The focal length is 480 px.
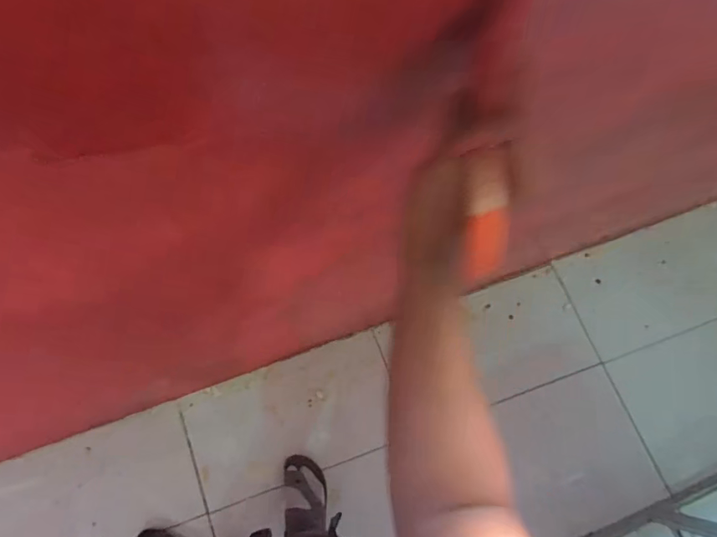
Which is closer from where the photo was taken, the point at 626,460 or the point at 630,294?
the point at 626,460

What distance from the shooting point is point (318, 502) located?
1227 millimetres

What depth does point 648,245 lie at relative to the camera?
1.504 m

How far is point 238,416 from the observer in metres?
1.325

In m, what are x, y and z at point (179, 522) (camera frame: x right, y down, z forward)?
(-0.468, 0.660, 1.207)

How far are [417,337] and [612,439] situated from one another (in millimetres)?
1237

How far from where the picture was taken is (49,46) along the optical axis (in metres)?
0.229

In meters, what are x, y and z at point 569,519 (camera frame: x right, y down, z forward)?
(0.553, 0.668, 1.340)

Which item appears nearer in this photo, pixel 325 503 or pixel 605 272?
pixel 325 503

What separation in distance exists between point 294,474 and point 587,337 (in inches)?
36.35

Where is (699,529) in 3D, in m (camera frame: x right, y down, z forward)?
(0.792, 0.613, 1.213)

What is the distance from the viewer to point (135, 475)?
4.105 feet

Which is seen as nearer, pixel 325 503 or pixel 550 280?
pixel 325 503

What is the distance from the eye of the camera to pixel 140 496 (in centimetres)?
123.1

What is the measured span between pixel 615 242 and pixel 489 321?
0.420 metres

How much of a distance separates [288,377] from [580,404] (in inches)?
32.68

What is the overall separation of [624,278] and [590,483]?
0.585 m

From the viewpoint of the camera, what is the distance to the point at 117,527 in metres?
1.196

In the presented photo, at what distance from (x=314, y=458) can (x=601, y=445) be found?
0.782 meters

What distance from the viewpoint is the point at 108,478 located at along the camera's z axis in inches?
49.19

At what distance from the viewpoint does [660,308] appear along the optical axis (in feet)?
5.000
